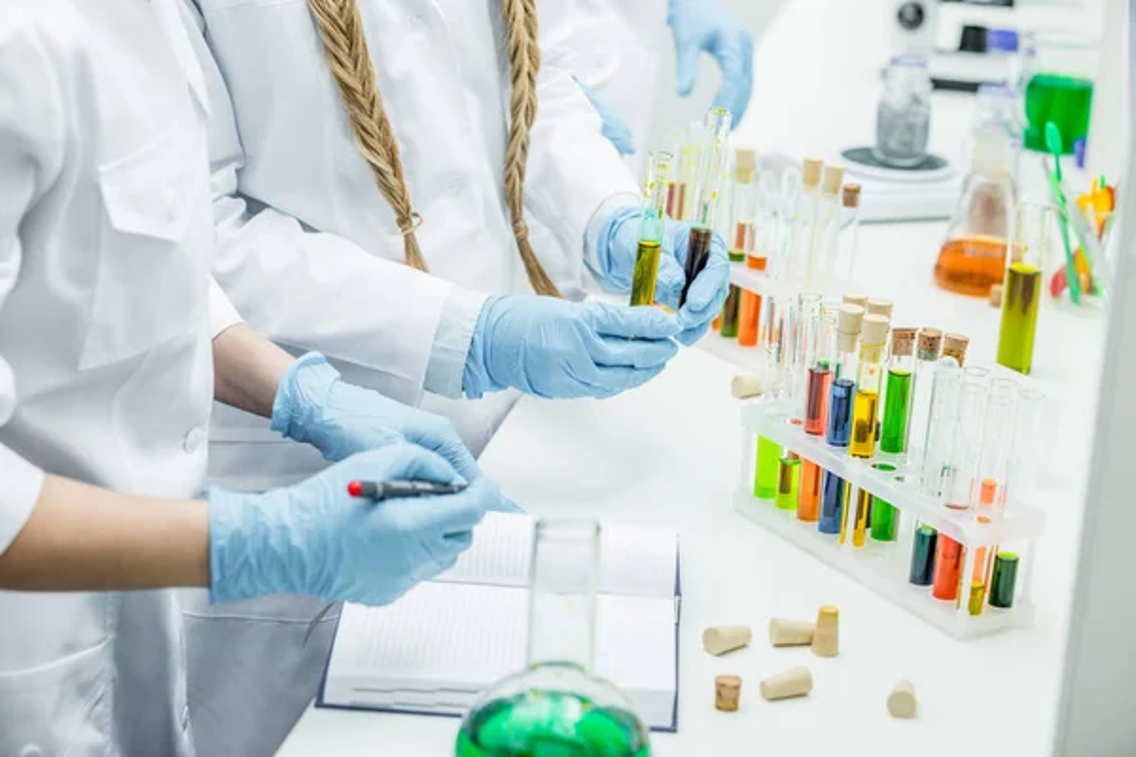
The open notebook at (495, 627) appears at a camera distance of 1.321 metres.
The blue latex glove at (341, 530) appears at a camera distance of 1.262 metres.
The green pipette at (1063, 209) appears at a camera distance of 1.789 metres.
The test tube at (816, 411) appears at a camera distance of 1.440 metres.
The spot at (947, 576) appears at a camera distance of 1.366 metres.
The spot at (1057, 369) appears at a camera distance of 1.742 metres.
